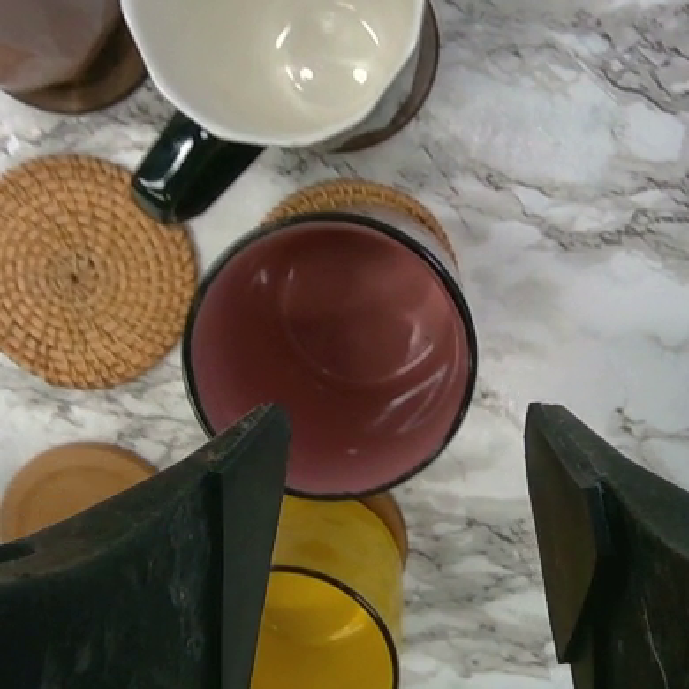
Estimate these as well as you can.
What's the actual width across the maroon cup near (331, 317)? A rough figure will do.
The width across the maroon cup near (331, 317) works out to 0.09 metres.

Find the depth of the brown coaster near (68, 479). A rough figure will do.
The depth of the brown coaster near (68, 479) is 0.34 metres.

Tell me how far into the scene the maroon cup near (331, 317) sits, measured from the camera. A rough figure will do.
The z-distance from the camera to the maroon cup near (331, 317) is 0.31 metres.

